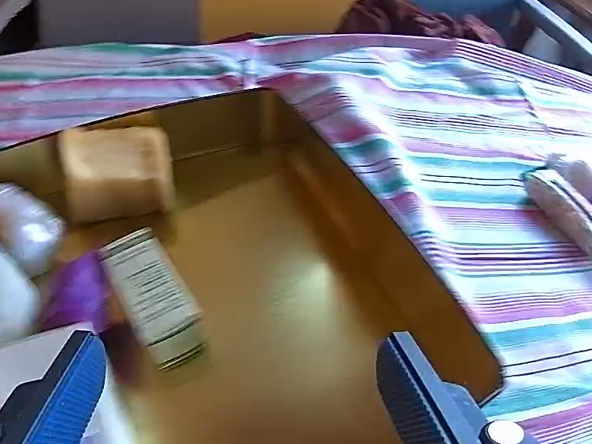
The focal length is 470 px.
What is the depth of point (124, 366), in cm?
24.5
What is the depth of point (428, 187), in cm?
35.5
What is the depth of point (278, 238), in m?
0.31
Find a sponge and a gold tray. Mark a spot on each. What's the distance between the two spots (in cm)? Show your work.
Sponge: at (117, 171), depth ≈ 29.9 cm
Gold tray: at (297, 271), depth ≈ 29.3 cm
Gap across the image ≈ 13.3 cm
Depth gap = 29.9 − 29.3 = 0.6 cm
Straight-line distance = √(gap across the image² + depth gap²) = √(13.3² + 0.6²) = 13.3 cm
